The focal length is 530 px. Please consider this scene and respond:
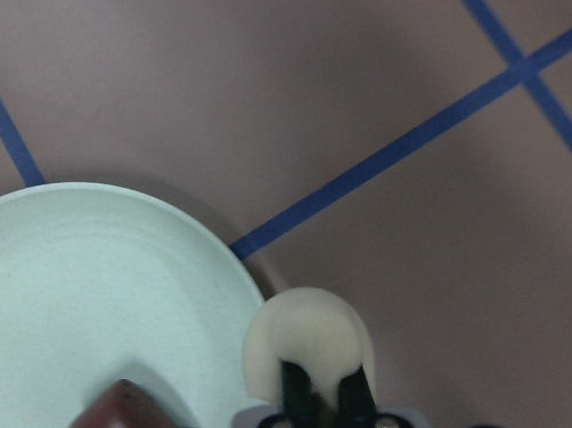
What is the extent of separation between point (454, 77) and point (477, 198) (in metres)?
0.062

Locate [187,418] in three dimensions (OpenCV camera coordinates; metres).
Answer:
(-0.047, 0.097, 0.253)

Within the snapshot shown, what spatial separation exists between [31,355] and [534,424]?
0.242 m

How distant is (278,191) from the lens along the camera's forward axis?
0.861 ft

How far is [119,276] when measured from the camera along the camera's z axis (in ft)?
0.852

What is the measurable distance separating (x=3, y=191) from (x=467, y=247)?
23.4 centimetres

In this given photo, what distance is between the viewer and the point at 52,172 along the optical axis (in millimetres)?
268

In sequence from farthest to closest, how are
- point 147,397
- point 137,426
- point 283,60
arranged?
1. point 283,60
2. point 147,397
3. point 137,426

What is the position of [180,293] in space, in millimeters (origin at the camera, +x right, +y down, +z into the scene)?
(-51, 38, 256)

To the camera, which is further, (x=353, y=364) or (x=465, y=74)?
(x=465, y=74)

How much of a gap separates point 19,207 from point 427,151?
198 mm

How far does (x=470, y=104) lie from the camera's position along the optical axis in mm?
262

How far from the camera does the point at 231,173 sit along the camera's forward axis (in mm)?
264

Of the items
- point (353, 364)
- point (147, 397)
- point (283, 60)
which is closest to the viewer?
point (353, 364)

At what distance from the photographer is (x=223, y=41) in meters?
0.270

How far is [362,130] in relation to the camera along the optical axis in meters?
0.263

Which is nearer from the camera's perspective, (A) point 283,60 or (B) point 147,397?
(B) point 147,397

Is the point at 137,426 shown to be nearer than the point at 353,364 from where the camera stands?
No

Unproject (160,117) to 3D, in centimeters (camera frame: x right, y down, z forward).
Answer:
(-6.5, -4.9, 26.8)

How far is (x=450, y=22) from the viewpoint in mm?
265

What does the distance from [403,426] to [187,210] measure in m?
0.173

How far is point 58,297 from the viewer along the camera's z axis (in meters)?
0.261

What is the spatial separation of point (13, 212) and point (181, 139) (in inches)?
3.42
